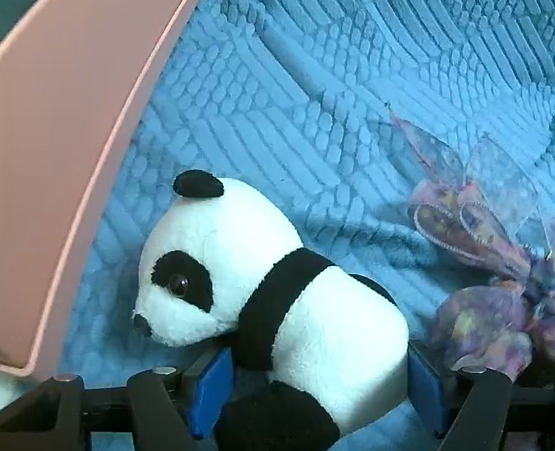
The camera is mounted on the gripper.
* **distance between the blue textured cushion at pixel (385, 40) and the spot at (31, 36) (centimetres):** 28.7
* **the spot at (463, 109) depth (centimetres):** 31.8
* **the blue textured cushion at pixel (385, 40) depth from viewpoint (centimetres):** 32.9
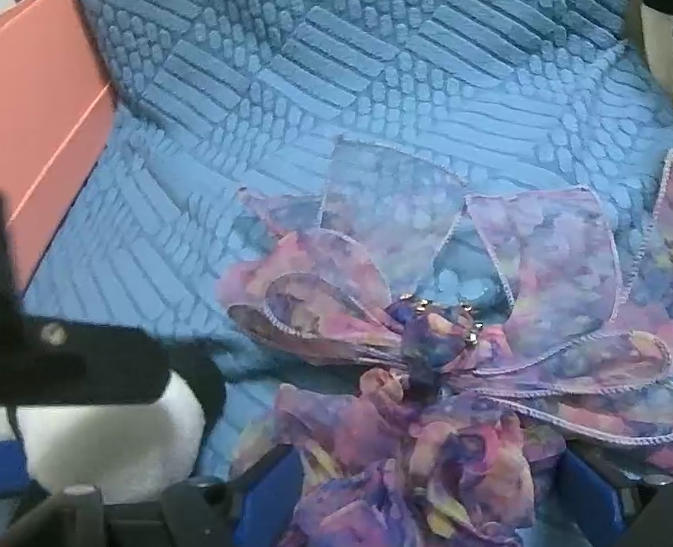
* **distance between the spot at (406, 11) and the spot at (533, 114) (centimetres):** 9.6
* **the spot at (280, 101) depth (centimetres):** 34.3
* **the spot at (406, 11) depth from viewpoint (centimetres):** 30.6
